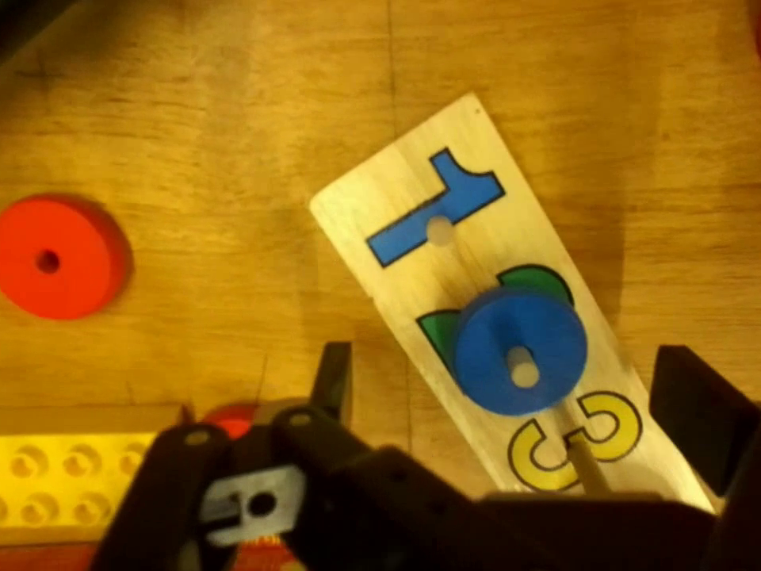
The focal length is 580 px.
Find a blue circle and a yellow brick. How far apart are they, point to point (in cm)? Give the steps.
Blue circle: at (481, 342), depth ≈ 15.4 cm
Yellow brick: at (58, 484), depth ≈ 17.2 cm
Offset in the image plane ≈ 13.0 cm
Depth offset = 17.2 − 15.4 = 1.8 cm
Straight-line distance = √(offset in the image plane² + depth offset²) = √(13.0² + 1.8²) = 13.1 cm
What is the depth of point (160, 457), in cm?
10.2
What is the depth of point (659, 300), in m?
0.174
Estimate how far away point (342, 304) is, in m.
0.176
